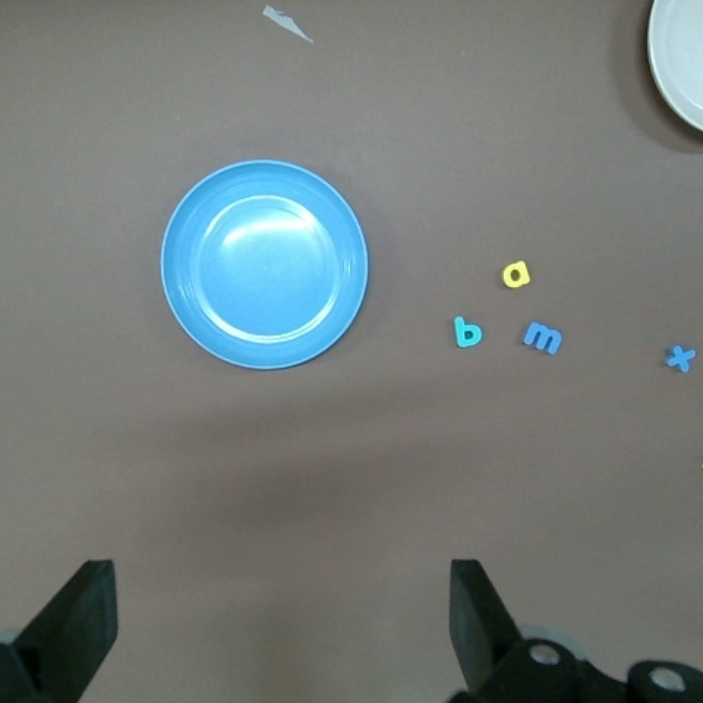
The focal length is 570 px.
the blue plate - width (inches) = 8
the blue plate depth from viewpoint (inches) = 22
